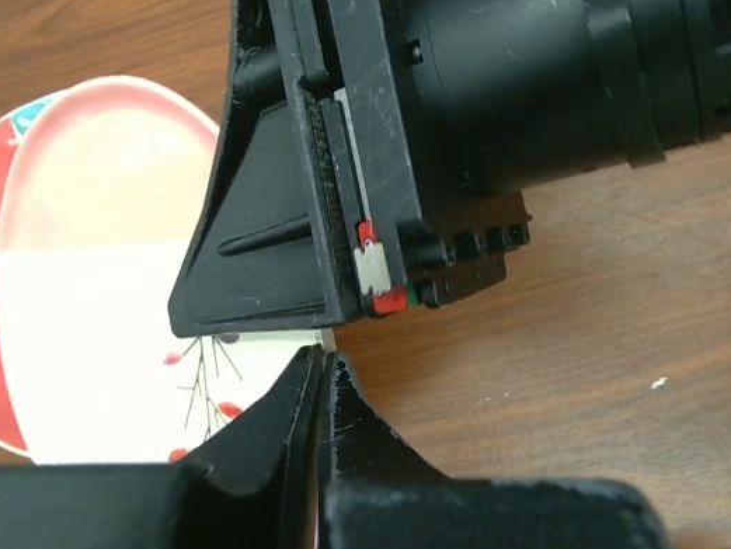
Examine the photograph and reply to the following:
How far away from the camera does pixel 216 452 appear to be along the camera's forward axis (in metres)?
0.079

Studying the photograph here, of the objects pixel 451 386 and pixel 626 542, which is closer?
pixel 626 542

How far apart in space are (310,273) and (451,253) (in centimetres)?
4.1

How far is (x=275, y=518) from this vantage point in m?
0.061

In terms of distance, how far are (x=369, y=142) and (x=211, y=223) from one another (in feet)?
0.229

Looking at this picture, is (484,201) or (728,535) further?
(728,535)

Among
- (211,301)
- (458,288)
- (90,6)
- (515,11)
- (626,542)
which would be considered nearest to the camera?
(626,542)

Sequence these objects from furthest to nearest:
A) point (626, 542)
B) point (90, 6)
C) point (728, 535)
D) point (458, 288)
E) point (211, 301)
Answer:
point (90, 6), point (728, 535), point (211, 301), point (458, 288), point (626, 542)

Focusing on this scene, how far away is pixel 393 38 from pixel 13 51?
378 millimetres

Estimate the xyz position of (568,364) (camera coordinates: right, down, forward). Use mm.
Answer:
(103, 45, 278)

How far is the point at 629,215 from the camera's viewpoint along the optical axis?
28.4cm

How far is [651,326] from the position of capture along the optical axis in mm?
274

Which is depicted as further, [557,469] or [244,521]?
[557,469]

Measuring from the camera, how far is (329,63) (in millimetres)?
113

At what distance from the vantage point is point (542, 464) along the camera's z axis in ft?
0.897

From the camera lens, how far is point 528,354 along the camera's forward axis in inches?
11.10

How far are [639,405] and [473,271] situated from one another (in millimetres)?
187

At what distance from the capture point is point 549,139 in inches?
4.19

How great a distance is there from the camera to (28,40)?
0.365 m

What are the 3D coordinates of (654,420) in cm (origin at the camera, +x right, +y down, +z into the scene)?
(14.1, 7.1, 26.8)

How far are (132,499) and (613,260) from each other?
287 mm

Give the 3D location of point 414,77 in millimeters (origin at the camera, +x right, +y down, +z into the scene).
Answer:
(10, -38, 106)

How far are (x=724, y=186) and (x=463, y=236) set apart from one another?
0.229 meters
